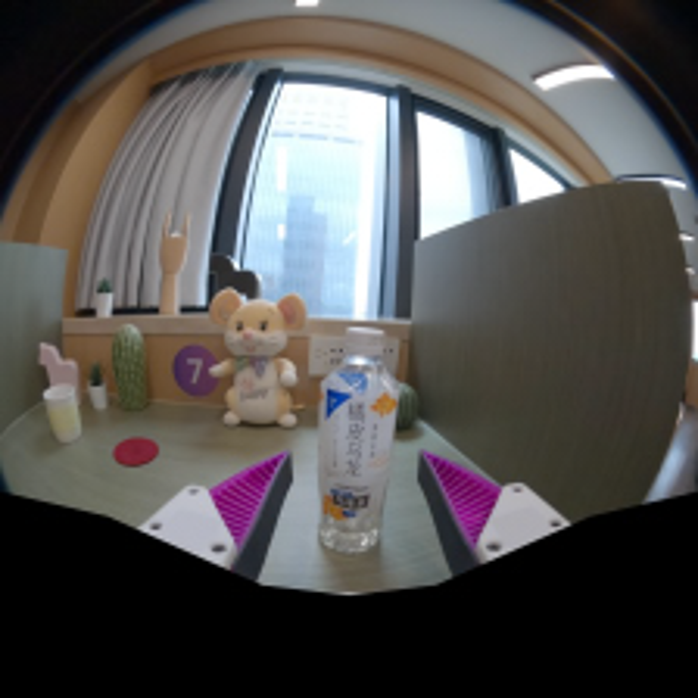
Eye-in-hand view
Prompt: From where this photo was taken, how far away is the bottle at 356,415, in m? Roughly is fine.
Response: Maybe 0.19 m.

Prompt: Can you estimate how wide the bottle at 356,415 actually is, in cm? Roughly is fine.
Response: 6 cm wide.

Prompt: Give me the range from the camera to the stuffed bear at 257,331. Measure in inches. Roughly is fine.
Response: About 18 in.

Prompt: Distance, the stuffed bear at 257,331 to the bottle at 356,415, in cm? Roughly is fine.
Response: I get 32 cm.

